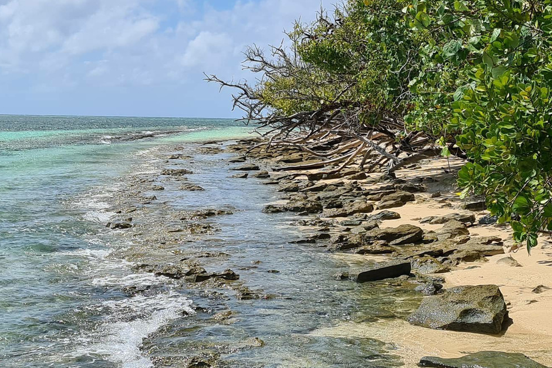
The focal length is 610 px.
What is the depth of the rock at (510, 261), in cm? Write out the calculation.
Edge pixels: (497, 260), (522, 266)
Real span ≈ 38.9 cm
Span in the image = √((522 − 497)² + (266 − 260)²) = 26 px
Depth = focal length × real span ÷ span in the image = 610 × 38.9 ÷ 26 = 912.7 cm
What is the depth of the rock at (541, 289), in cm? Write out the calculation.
Edge pixels: (531, 290), (551, 288)
Real span ≈ 26.9 cm
Span in the image = √((551 − 531)² + (290 − 288)²) = 20 px
Depth = focal length × real span ÷ span in the image = 610 × 26.9 ÷ 20 = 820.5 cm
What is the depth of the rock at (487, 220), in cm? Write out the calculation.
Edge pixels: (478, 220), (497, 219)
Real span ≈ 37.9 cm
Span in the image = √((497 − 478)² + (220 − 219)²) = 19 px
Depth = focal length × real span ÷ span in the image = 610 × 37.9 ÷ 19 = 1216.8 cm
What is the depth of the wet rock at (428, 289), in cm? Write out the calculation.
Edge pixels: (414, 288), (441, 288)
Real span ≈ 38.0 cm
Span in the image = 441 − 414 = 27 px
Depth = focal length × real span ÷ span in the image = 610 × 38.0 ÷ 27 = 858.5 cm
